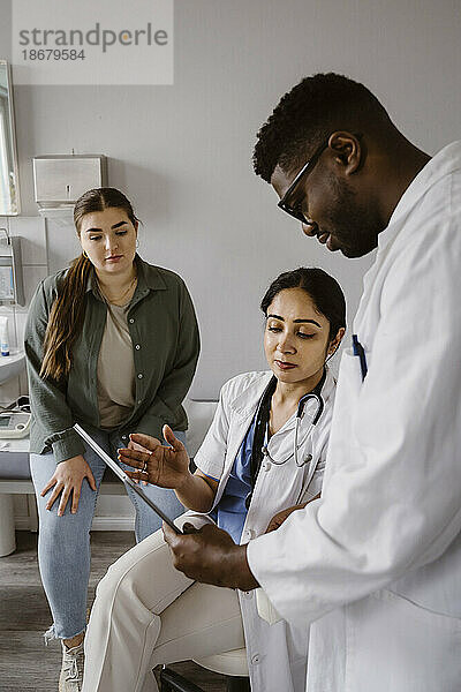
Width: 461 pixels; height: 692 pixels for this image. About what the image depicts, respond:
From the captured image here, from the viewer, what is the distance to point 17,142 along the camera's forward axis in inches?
108

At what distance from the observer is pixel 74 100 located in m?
2.72

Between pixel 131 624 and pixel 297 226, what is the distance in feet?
5.68

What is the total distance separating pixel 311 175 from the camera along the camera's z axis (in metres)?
0.90

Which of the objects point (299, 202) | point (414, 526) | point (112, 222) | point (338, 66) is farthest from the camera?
point (338, 66)

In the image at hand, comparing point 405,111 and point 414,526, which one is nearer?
point 414,526

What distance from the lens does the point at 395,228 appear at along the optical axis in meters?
0.84

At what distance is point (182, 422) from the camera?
216cm

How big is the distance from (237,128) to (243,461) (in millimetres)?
1570

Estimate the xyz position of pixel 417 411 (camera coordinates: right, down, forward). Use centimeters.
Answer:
(20, 7, 76)

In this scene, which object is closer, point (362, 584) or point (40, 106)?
point (362, 584)

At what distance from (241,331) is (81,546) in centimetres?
115

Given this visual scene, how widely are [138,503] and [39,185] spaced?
51.1 inches

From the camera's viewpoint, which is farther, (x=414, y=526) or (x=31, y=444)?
(x=31, y=444)

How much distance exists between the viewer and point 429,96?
2.62 metres

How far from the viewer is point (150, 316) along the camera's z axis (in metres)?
2.06

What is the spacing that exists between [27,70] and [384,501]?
8.02 feet

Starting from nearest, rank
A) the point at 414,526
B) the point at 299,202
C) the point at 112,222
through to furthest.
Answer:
the point at 414,526 < the point at 299,202 < the point at 112,222

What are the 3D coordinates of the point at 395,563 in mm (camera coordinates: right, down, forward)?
(185, 243, 800)

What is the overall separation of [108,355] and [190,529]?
1032mm

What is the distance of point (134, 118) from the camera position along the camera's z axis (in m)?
2.72

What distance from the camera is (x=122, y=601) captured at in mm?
1443

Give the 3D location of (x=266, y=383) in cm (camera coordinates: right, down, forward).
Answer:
(8, 9, 165)
